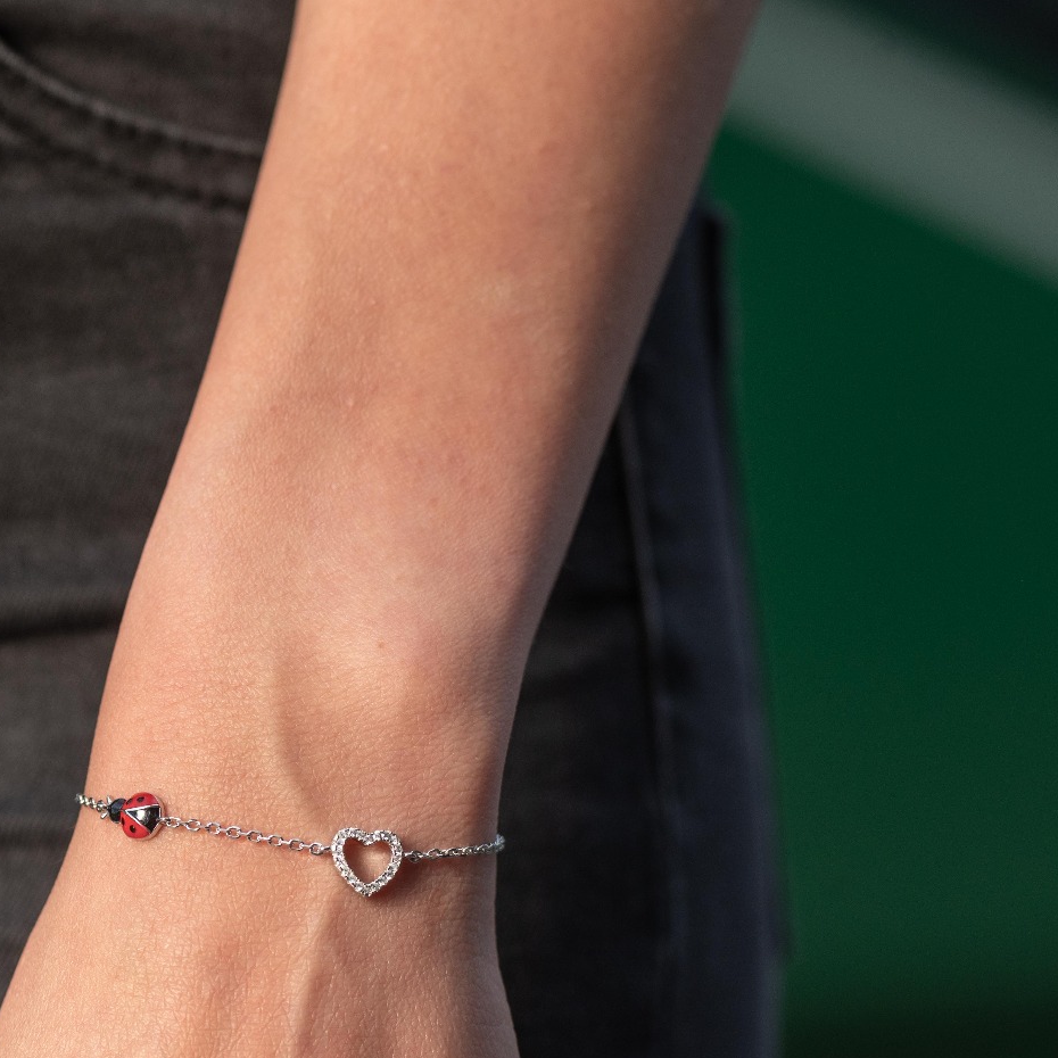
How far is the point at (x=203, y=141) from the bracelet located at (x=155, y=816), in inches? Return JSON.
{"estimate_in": 4.2}

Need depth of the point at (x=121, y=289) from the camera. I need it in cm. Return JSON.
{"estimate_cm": 33.7}

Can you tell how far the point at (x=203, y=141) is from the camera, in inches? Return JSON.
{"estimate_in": 13.0}

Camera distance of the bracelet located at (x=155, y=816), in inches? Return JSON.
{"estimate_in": 11.1}

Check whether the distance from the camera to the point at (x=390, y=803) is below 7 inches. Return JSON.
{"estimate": false}

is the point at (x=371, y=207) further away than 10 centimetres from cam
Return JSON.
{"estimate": true}

